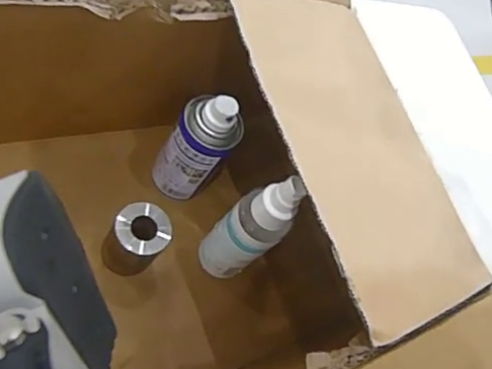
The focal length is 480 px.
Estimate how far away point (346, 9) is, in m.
0.37
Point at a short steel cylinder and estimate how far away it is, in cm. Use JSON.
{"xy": [137, 239], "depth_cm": 32.3}
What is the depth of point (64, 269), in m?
0.10
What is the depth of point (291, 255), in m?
0.39
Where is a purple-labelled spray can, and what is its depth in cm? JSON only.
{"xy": [194, 147], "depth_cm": 33.6}
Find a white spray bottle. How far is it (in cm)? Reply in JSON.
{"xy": [241, 232], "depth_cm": 32.9}
